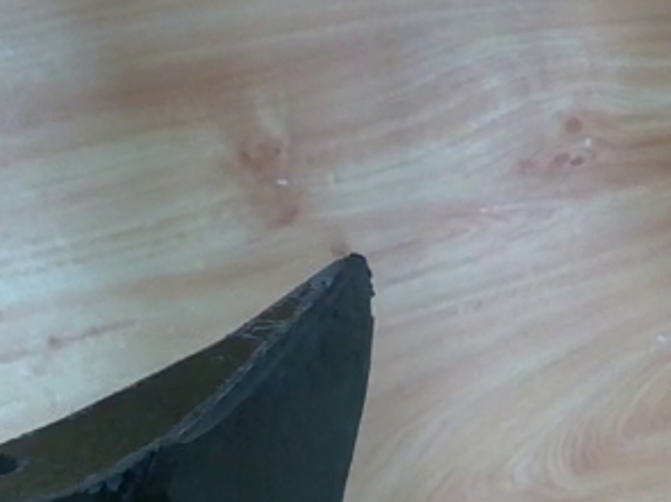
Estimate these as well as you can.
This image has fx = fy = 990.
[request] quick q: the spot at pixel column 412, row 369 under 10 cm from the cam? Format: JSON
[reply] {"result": false}
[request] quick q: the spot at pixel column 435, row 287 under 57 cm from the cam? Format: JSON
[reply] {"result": true}
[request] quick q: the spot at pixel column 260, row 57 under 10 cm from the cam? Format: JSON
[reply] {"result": false}
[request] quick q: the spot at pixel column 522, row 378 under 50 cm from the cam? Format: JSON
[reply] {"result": true}
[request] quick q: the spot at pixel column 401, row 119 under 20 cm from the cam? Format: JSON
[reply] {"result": false}
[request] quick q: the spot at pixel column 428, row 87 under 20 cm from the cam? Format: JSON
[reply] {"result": false}
